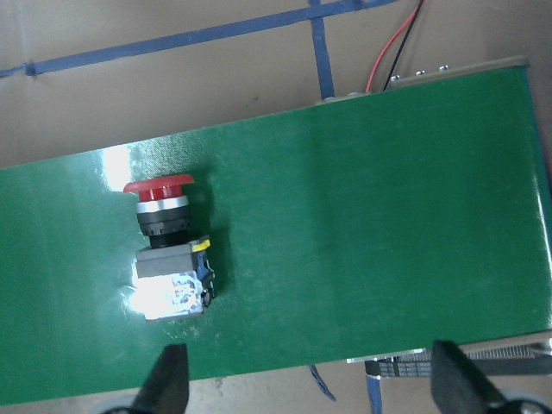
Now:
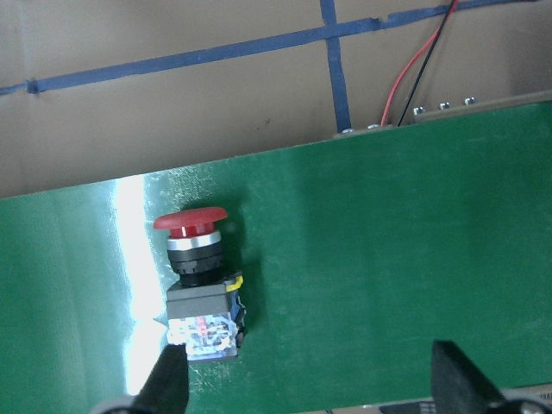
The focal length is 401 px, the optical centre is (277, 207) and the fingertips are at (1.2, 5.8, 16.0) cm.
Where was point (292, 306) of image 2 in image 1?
[258, 269]
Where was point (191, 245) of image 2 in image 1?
[158, 207]
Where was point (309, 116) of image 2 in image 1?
[295, 93]
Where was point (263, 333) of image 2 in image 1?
[231, 296]
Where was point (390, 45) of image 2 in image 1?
[371, 24]
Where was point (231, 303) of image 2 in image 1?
[197, 263]
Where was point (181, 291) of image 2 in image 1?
[149, 251]
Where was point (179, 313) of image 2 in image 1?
[148, 272]
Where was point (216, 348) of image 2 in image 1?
[183, 306]
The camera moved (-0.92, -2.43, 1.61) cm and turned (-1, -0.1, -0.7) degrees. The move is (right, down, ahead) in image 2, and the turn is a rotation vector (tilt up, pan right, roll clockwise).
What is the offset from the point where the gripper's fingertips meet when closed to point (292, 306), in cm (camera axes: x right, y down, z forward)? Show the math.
In image 1: (258, 269)
Lens distortion: small
With the camera's turn undone = (258, 269) rotated by (1, 0.1, 0.7) degrees = (258, 262)
Disparity in y = 262 - 306 = -44 px
Pixels from centre = 262 - 207 = 55 px
Depth = (focal length · move down - pixels from centre · move ahead) / disparity = (401 · (-2.43) - 55 · 1.61) / (-44) = (-974.43 - 88.55) / (-44) = -1062.98 / (-44) = 24.2 cm
Right of the camera = (x - centre x) · depth / focal length = (292 - 277) · 24.2 / 401 = 0.9 cm
Down from the camera = (y - centre y) · depth / focal length = (306 - 207) · 24.2 / 401 = 6.0 cm
Offset = (right, down, depth) - fingertips = (0.9, 6.0, 24.2) - (1.2, 5.8, 16.0) = (-0.3, 0.2, 8.2) cm
Between the fingers? no
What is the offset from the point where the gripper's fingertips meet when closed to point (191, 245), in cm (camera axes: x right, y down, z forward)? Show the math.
In image 1: (158, 207)
Lens distortion: small
With the camera's turn undone = (158, 207) rotated by (1, 0.1, 0.7) degrees = (159, 199)
Disparity in y = 199 - 245 = -46 px
Pixels from centre = 199 - 207 = -8 px
Depth = (focal length · move down - pixels from centre · move ahead) / disparity = (401 · (-2.43) - (-8) · 1.61) / (-46) = (-974.43 - (-12.88)) / (-46) = -961.55 / (-46) = 20.9 cm
Right of the camera = (x - centre x) · depth / focal length = (191 - 277) · 20.9 / 401 = -4.5 cm
Down from the camera = (y - centre y) · depth / focal length = (245 - 207) · 20.9 / 401 = 2.0 cm
Offset = (right, down, depth) - fingertips = (-4.5, 2.0, 20.9) - (1.2, 5.8, 16.0) = (-5.7, -3.8, 4.9) cm
Between the fingers? no
